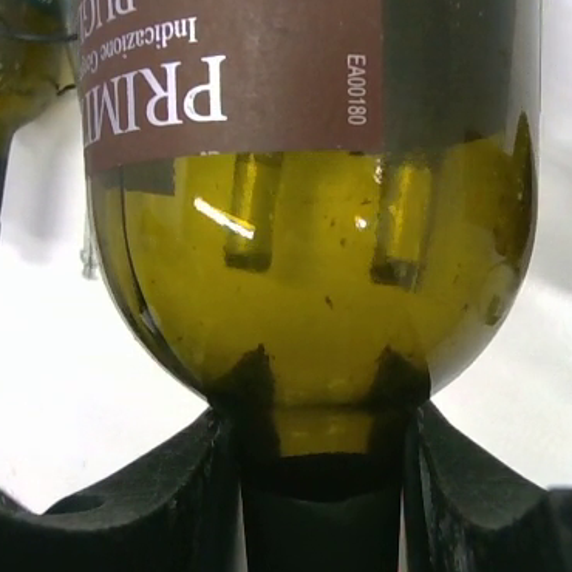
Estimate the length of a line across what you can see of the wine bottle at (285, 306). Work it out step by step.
True size ~ 6.1 cm
Edges: (118, 306), (509, 306)
Apparent size = 509 - 118 = 391 px
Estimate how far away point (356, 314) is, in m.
0.081
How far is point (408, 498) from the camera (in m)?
0.104
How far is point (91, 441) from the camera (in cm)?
41.7
